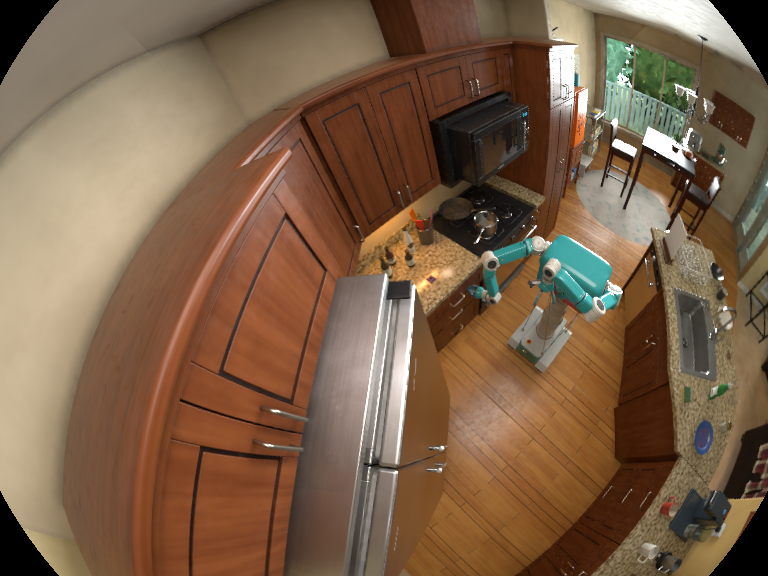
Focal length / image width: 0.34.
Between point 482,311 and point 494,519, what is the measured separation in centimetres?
189.7

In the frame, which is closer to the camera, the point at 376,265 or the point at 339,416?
the point at 339,416

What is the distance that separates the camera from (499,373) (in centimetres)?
207.6

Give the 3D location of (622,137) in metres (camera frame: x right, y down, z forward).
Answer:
(4.735, -2.988, 3.013)

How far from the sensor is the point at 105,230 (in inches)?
16.10

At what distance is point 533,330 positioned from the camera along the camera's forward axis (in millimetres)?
1959

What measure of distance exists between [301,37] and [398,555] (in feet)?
6.51

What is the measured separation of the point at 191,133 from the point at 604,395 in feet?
10.53

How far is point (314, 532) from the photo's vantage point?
384mm

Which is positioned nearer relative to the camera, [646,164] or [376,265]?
[376,265]

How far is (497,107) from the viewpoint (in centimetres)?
124.3

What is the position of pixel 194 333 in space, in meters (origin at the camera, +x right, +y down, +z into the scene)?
(-0.253, 0.061, 0.282)

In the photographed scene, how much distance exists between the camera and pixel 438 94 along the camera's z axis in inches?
42.76

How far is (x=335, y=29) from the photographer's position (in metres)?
0.84

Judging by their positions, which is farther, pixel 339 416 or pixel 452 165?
pixel 452 165

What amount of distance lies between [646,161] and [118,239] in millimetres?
6799

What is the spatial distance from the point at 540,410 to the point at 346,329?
2023mm

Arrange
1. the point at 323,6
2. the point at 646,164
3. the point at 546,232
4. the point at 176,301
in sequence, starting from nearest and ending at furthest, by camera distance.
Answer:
the point at 176,301 → the point at 323,6 → the point at 546,232 → the point at 646,164

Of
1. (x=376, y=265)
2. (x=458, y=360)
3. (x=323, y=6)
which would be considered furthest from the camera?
(x=458, y=360)

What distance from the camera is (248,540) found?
0.27 meters

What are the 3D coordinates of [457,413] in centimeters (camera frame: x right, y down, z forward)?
(62.7, 107.0, 199.7)

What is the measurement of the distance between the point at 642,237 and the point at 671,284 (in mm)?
1848

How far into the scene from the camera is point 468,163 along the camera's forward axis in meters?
1.28
